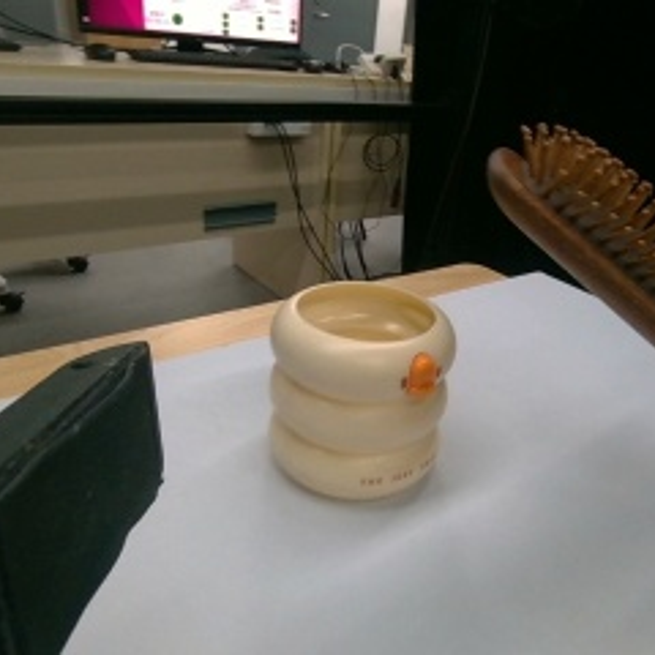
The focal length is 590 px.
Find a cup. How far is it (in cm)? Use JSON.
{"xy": [361, 391], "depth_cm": 29.5}
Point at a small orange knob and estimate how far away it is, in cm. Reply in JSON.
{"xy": [421, 375], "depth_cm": 29.6}
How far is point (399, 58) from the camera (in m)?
1.704
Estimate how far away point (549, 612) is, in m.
0.280
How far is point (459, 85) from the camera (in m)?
1.431
